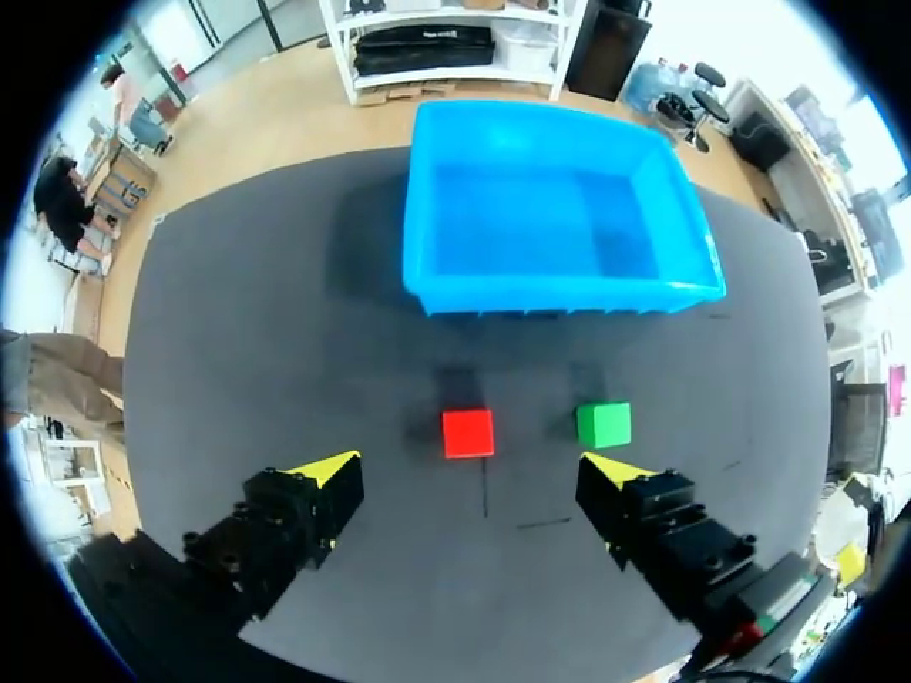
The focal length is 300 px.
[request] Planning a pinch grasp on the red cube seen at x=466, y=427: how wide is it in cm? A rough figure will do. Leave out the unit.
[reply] 3
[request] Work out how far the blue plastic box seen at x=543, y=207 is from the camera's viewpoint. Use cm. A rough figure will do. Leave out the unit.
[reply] 24
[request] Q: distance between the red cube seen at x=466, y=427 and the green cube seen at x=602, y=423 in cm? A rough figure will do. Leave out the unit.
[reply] 9
